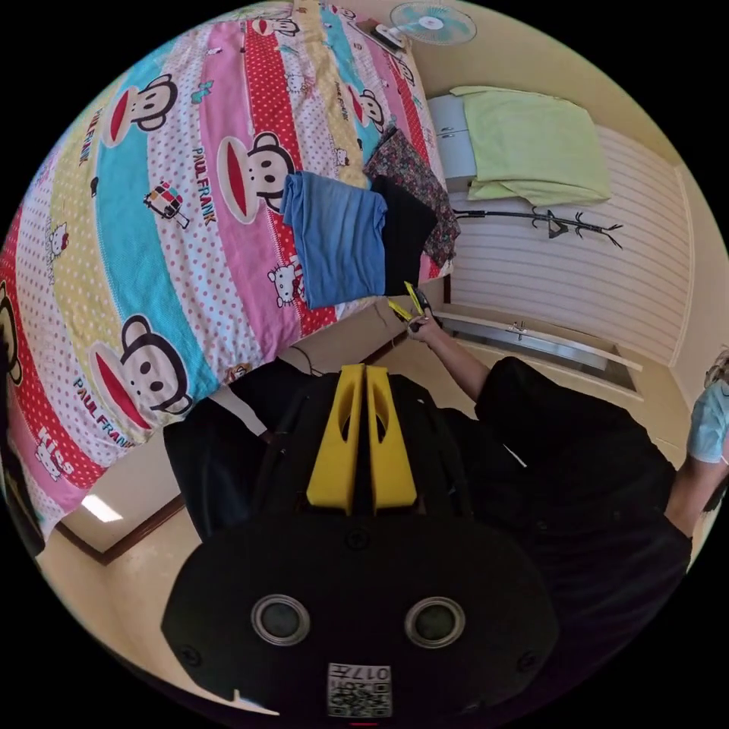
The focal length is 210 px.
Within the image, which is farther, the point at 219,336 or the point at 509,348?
the point at 509,348

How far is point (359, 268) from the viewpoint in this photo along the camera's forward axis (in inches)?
17.06

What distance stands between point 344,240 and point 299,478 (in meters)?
0.44

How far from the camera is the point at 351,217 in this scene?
0.38 metres

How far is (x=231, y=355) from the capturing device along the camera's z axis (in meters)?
0.30

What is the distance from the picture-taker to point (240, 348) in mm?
306

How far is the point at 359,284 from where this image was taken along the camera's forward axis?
44.7cm

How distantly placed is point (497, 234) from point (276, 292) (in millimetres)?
1901

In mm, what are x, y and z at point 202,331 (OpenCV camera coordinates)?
(-244, -60, 254)

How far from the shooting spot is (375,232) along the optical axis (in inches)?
16.90

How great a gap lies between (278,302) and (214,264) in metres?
0.12

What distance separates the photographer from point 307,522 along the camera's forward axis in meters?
0.05

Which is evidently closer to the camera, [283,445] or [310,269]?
[283,445]

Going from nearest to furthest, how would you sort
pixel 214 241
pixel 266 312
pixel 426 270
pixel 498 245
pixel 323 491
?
pixel 323 491, pixel 214 241, pixel 266 312, pixel 426 270, pixel 498 245

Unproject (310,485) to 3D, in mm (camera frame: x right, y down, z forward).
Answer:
(-19, 37, 63)

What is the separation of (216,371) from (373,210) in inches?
18.07

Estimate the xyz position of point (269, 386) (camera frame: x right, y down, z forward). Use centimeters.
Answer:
(-23.0, 3.5, 46.9)

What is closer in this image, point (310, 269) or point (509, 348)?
point (310, 269)

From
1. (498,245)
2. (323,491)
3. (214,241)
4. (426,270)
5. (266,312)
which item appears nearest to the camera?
(323,491)

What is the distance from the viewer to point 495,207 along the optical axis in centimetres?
119.2

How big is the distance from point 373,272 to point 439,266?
0.39 meters

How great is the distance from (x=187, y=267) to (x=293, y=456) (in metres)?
0.32

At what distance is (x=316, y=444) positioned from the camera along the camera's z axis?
0.251 ft
